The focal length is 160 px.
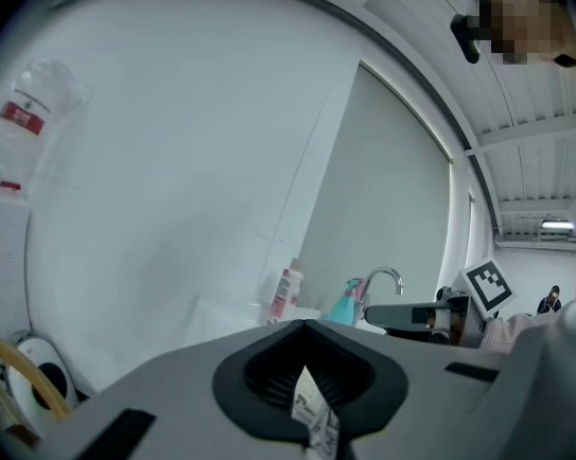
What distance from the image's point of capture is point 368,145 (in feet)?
2.636

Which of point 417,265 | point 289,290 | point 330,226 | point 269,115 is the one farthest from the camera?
point 417,265

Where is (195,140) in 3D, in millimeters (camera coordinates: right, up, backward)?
(-274, 267, -418)

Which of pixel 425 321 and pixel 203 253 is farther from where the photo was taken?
pixel 203 253

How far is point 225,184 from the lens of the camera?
0.442 metres

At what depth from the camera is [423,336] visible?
126mm

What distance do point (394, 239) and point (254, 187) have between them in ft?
2.776

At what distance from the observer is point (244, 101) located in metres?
0.463

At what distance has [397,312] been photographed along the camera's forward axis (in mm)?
142

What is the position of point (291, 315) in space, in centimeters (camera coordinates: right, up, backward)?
(0.6, -21.8, -37.5)

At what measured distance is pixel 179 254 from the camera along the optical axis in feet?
1.296

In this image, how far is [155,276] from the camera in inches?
14.51

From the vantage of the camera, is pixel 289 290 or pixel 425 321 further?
pixel 289 290

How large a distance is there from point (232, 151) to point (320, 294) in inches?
25.76

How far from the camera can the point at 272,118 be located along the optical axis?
490 mm

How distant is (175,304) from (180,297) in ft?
0.095

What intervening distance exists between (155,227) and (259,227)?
0.293 meters

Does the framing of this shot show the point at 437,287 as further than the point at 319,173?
Yes

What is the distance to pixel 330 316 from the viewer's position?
45.7cm

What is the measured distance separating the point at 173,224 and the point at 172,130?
0.934 feet

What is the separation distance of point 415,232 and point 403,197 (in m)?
0.271

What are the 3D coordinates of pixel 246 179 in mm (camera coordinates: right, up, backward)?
(-122, 148, -461)

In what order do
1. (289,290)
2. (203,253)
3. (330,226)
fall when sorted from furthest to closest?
(330,226) → (203,253) → (289,290)
